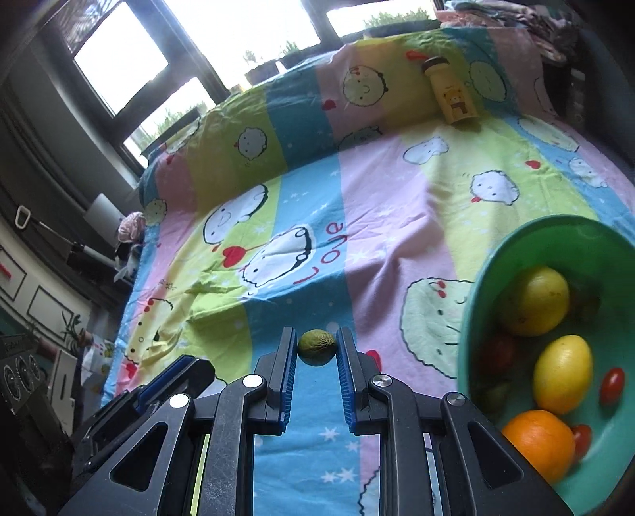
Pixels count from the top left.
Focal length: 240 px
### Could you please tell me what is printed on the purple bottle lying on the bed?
The bottle on the bed is yellow rather than purple, and it has a small cartoon-like figure printed on it.

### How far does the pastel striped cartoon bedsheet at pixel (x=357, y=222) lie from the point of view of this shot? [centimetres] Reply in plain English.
The camera is separated from the pastel striped cartoon bedsheet at pixel (x=357, y=222) by 29.5 cm.

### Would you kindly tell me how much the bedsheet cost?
Sorry, the photo can't show its price.

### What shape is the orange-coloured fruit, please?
The orange-coloured fruit is round, like a ball.

